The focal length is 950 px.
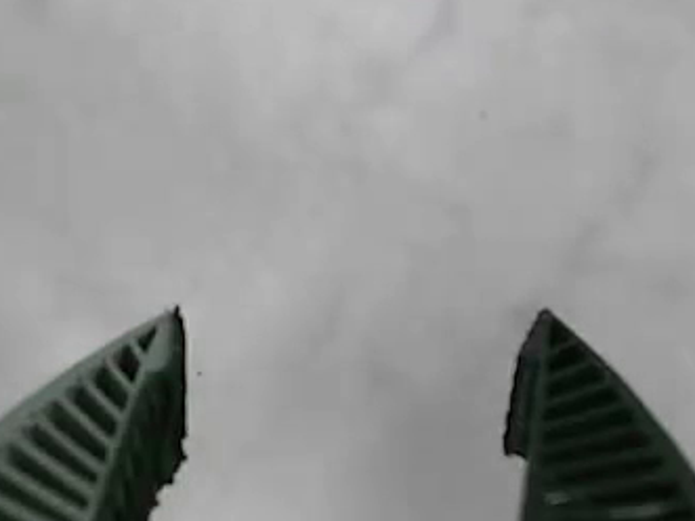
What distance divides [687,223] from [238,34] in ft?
0.254

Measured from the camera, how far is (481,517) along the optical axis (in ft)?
0.527

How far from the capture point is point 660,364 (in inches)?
6.29

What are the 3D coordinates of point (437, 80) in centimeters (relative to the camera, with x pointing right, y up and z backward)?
(1.5, 2.9, -15.3)

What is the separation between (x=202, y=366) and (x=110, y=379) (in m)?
0.046

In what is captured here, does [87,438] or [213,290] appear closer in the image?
[87,438]

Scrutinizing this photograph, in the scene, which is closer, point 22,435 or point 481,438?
point 22,435

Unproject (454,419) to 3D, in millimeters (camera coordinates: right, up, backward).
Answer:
(17, -25, -159)

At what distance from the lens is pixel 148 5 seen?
14.9 cm

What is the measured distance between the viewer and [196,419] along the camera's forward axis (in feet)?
0.513

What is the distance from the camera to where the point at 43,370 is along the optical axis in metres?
0.154

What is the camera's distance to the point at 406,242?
0.156 metres

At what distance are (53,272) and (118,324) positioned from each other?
14mm

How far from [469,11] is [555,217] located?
3.6 cm

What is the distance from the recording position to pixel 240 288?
6.09 inches

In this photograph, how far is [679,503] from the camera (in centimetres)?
9.5

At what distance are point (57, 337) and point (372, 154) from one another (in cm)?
6.0

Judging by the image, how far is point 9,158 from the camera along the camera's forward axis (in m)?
0.150

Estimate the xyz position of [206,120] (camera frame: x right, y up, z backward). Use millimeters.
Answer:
(-23, 23, -152)

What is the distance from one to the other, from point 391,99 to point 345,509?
67 mm

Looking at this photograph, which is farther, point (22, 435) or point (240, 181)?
point (240, 181)
